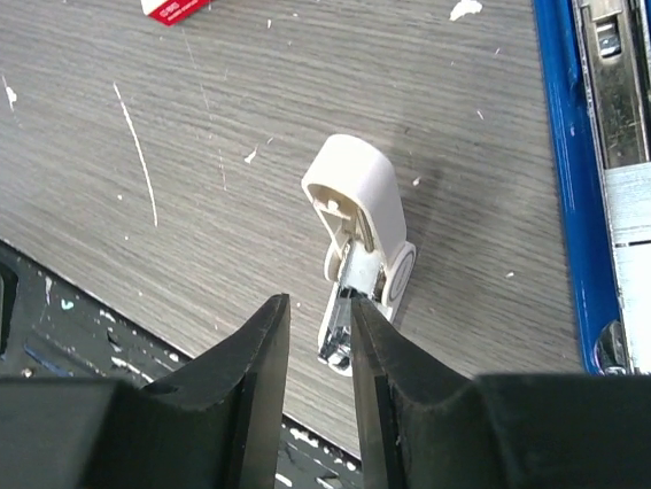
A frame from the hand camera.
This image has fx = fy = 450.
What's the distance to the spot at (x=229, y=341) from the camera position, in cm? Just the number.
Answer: 10.2
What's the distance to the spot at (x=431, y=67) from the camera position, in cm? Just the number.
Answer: 16.8
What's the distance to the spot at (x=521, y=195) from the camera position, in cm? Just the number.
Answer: 16.0
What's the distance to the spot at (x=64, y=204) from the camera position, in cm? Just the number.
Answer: 27.6
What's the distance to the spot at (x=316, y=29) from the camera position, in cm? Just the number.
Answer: 18.6
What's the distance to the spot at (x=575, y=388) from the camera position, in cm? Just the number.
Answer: 3.4
